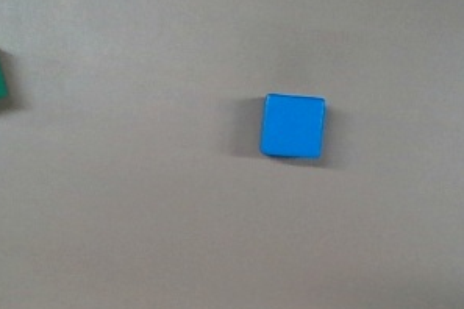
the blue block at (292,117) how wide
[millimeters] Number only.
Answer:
49
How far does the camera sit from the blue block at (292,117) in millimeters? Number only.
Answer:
498
